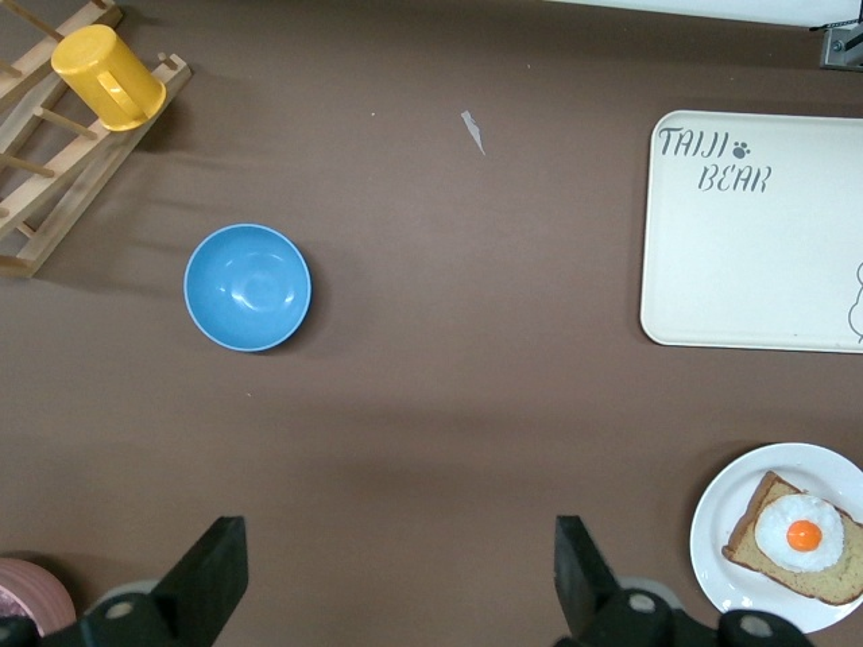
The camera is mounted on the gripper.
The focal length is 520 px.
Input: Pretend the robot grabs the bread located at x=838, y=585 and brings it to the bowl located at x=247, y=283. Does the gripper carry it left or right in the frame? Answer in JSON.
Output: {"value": "left"}
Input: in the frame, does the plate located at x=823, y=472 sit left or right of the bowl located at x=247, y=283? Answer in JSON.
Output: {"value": "right"}
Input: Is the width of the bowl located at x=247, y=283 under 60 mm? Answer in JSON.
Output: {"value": false}
